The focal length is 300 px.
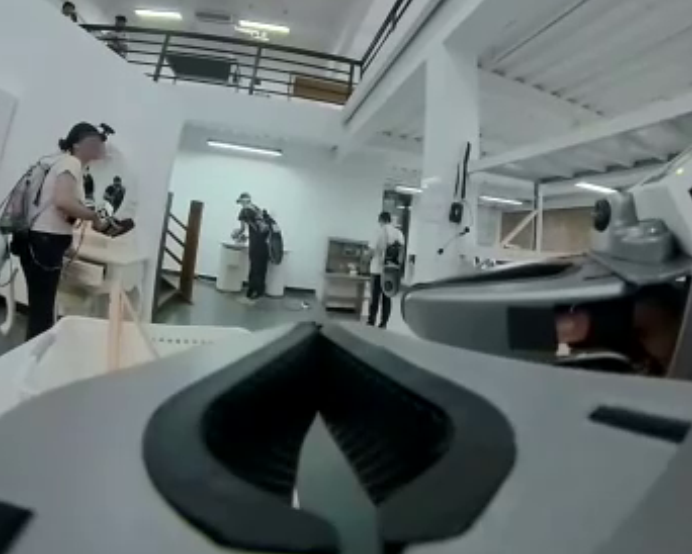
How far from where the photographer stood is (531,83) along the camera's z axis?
2.16m

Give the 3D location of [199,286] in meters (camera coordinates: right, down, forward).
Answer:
(-2.223, 0.222, 4.482)

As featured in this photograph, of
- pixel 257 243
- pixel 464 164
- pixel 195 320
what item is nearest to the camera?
pixel 464 164

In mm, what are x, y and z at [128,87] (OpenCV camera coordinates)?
(-1804, -1441, 1799)

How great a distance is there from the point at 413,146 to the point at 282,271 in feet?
9.12

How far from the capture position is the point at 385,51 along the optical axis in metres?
2.08

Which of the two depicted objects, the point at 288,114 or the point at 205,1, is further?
the point at 205,1

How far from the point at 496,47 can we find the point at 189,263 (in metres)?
3.92

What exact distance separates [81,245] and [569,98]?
174.96 inches

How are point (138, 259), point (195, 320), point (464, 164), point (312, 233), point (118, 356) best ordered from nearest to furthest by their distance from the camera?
point (118, 356)
point (464, 164)
point (138, 259)
point (195, 320)
point (312, 233)

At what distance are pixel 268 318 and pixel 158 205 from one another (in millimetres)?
2042

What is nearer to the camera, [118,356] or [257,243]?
[118,356]

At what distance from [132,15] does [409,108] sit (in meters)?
7.18

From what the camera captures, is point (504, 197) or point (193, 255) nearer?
point (193, 255)

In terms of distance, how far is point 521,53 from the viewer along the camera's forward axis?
1.72m

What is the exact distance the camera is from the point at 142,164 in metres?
1.99

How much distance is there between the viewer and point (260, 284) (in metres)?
4.45

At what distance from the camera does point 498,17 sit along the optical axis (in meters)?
1.15

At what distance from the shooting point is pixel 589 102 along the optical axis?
2.29m

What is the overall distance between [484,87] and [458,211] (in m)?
1.39

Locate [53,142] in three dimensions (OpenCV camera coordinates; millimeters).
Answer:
(-2403, -920, 1692)

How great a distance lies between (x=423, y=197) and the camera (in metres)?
1.71

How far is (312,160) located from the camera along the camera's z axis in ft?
15.03
